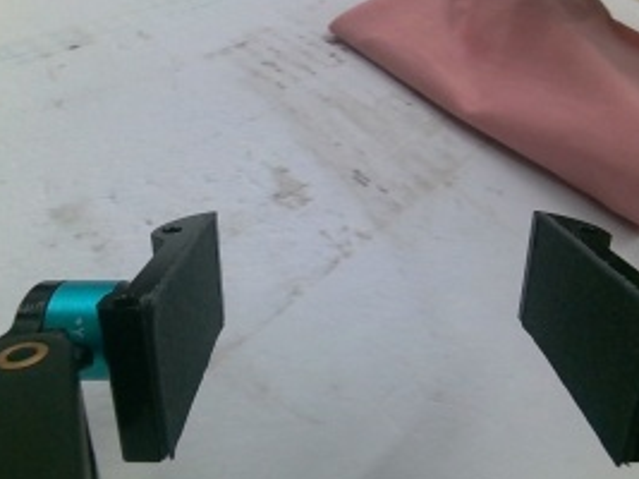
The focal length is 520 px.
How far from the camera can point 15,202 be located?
0.166 metres

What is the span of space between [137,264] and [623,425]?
0.133 m

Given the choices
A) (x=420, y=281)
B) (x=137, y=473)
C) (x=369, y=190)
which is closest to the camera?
(x=137, y=473)

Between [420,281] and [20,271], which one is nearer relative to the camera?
[20,271]

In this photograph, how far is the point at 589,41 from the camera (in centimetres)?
26.8

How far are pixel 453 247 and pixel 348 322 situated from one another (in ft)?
0.187

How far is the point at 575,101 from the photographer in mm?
249

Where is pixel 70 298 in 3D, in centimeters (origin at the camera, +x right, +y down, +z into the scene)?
(-3.8, 0.9, 8.0)

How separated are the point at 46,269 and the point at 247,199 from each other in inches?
2.69

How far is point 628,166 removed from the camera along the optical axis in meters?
0.221

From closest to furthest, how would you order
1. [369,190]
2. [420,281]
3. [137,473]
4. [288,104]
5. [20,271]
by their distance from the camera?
[137,473] → [20,271] → [420,281] → [369,190] → [288,104]

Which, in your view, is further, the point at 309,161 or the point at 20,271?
the point at 309,161

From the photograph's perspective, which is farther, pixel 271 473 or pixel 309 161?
pixel 309 161

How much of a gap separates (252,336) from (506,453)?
0.258 ft

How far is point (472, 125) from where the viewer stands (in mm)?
247

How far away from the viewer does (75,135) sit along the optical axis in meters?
0.192

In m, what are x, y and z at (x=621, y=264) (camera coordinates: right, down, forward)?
(0.049, 0.004, 0.084)

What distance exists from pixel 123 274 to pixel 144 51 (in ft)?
0.416

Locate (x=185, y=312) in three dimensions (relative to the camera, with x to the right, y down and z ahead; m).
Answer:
(-0.022, 0.012, 0.084)

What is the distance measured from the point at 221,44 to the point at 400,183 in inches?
4.61

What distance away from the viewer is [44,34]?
23.0cm

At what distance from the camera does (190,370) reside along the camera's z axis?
8.6 cm

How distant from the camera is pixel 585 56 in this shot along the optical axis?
0.260 meters
